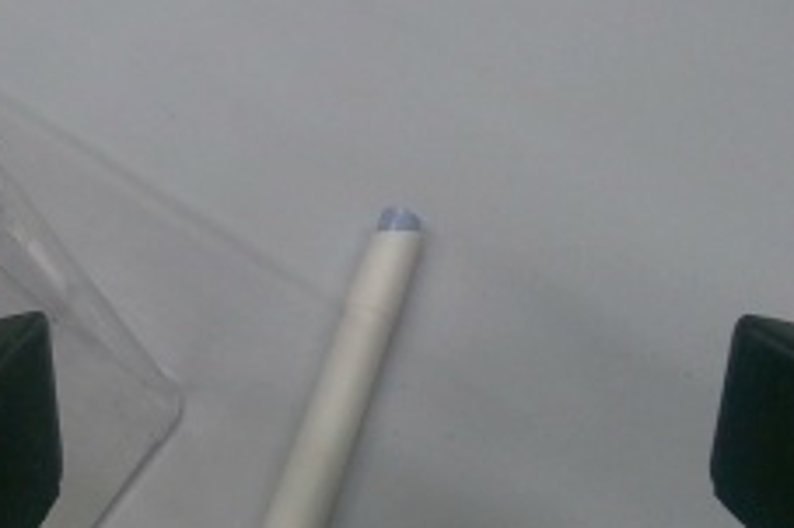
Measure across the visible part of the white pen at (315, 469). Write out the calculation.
Physical span ≈ 1.3 cm
Edges: (288, 459), (341, 479)
Apparent span = sqrt((341 - 288)^2 + (479 - 459)^2) = 57 px
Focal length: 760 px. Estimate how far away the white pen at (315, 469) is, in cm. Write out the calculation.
Depth = focal length * physical span / apparent span = 760 * 1.3 / 57 = 17.3 cm
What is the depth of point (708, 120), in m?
0.204
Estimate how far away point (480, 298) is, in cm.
18.9
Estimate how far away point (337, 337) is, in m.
0.186
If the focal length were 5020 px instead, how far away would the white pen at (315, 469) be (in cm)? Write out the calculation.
Depth = focal length * physical span / apparent span = 5020 * 1.3 / 57 = 114.5 cm
